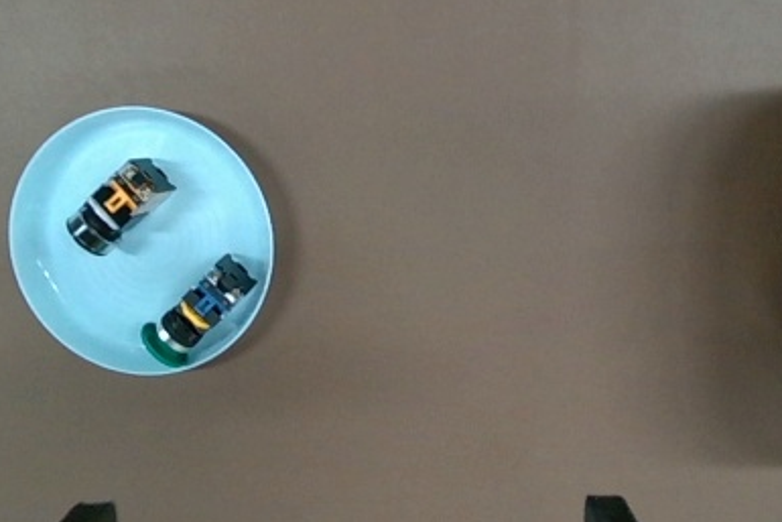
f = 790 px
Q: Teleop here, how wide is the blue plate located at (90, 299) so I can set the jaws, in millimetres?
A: I'd put it at 182 millimetres.
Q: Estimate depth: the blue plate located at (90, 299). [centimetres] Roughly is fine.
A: Roughly 56 centimetres.
